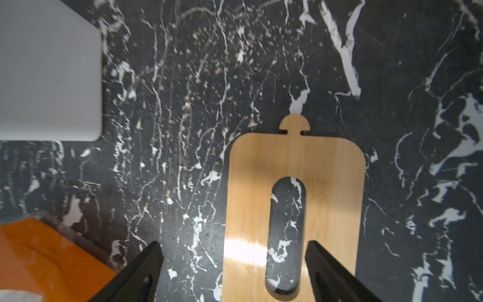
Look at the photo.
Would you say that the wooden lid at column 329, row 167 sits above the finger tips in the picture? yes
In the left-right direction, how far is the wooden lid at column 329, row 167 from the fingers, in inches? 3.1 inches right
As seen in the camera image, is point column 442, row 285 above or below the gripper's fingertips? below
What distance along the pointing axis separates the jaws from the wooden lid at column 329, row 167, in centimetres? 6.0 centimetres
